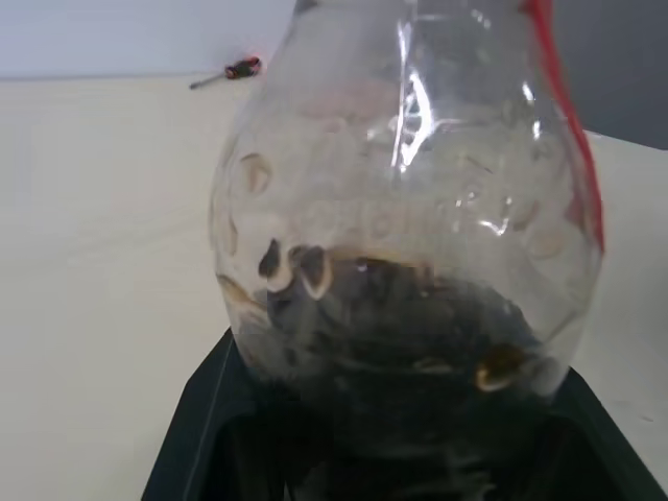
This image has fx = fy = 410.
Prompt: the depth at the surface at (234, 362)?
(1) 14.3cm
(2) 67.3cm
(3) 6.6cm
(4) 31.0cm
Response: 3

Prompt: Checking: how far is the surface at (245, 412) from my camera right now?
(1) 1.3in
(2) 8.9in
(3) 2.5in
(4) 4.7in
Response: 3

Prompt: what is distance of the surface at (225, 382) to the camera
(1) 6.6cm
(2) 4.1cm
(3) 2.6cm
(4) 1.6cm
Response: 1

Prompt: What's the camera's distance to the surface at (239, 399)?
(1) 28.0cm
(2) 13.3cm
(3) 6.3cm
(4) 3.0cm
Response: 3

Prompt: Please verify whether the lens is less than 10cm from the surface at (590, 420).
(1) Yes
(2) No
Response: 1

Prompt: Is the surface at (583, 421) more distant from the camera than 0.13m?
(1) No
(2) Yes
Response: 1

